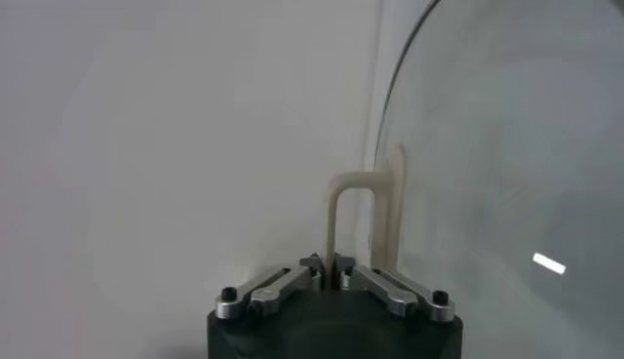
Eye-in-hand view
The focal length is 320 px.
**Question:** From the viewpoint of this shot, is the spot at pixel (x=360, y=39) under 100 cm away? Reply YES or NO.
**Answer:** YES

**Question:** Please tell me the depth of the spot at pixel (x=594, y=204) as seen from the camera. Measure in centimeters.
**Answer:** Maybe 15.0 cm.

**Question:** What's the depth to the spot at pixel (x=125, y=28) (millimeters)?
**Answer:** Looks like 511 mm.

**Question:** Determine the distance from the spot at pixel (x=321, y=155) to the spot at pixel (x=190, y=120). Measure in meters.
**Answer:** 0.241 m or so.

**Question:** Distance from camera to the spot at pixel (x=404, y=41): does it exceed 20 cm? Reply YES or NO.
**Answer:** YES

